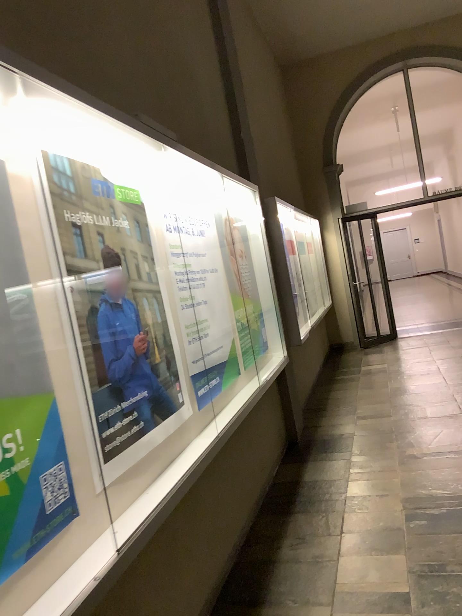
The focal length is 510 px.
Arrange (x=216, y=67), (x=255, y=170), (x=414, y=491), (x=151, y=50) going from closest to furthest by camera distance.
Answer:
1. (x=151, y=50)
2. (x=414, y=491)
3. (x=216, y=67)
4. (x=255, y=170)

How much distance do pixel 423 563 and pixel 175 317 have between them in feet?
5.44

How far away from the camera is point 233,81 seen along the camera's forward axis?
14.4ft

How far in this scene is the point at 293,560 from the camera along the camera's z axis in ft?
8.67

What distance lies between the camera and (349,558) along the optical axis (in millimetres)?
2561

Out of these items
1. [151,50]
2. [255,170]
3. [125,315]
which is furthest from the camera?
[255,170]

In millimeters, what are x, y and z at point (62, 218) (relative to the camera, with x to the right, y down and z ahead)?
(-554, -272, 1691)

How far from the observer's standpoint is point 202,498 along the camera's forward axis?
8.16 ft

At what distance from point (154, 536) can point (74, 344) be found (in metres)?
0.87

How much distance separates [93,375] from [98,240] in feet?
1.65

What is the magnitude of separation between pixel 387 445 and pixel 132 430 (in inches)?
105

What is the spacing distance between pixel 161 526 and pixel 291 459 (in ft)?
7.10

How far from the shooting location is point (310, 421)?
485cm

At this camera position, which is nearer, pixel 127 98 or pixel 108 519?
pixel 108 519

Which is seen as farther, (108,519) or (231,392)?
(231,392)

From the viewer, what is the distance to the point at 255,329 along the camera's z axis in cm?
384

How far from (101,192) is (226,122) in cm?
253

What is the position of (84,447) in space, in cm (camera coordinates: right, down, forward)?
(-45, 46, 159)

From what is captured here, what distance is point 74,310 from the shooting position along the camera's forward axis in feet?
5.50

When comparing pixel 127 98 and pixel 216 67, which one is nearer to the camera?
pixel 127 98

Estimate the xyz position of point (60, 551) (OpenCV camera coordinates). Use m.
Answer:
(-0.47, 0.69, 1.42)

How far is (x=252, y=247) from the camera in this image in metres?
4.00

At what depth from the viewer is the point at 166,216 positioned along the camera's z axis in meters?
2.55
